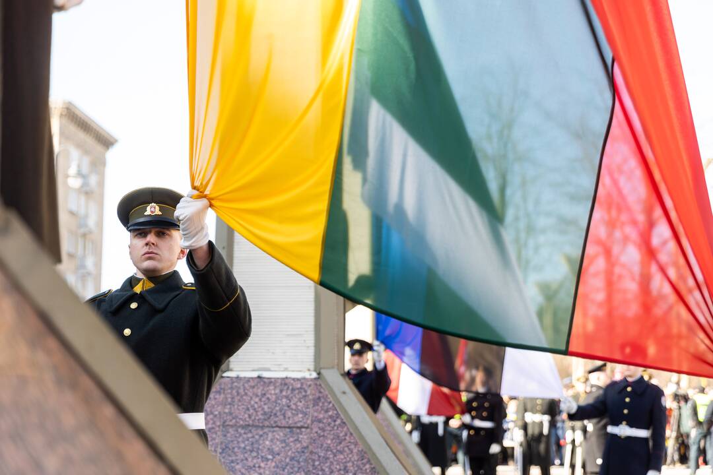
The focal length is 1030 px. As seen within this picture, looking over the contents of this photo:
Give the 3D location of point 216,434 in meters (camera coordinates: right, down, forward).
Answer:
(-0.69, 0.97, 5.11)

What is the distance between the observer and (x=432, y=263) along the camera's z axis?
3.54 m

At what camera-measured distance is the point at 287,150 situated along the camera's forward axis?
348 centimetres

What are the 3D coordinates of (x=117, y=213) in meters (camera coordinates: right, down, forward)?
(-0.81, -0.08, 3.53)

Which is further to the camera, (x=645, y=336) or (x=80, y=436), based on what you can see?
(x=645, y=336)

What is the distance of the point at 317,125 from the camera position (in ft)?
11.6

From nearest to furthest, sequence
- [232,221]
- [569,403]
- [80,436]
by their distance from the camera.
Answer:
[80,436]
[232,221]
[569,403]

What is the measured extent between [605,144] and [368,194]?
37.0 inches

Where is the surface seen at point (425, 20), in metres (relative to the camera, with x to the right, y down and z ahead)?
(0.25, -0.78, 3.72)

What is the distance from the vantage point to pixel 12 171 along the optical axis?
158 cm

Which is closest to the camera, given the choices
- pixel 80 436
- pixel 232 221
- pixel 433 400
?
pixel 80 436

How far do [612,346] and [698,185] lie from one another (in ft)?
2.24

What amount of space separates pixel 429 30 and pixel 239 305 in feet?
4.43

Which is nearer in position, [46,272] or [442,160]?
[46,272]

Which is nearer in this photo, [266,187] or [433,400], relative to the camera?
[266,187]

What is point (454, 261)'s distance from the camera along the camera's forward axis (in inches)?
140

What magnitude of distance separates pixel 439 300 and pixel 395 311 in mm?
157

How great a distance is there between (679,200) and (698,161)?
0.19m

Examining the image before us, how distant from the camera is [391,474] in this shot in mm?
4824

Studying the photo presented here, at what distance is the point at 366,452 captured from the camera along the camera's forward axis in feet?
16.2

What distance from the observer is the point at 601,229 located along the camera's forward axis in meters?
3.81

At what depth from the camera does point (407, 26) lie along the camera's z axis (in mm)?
3697

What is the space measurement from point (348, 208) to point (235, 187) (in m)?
0.41
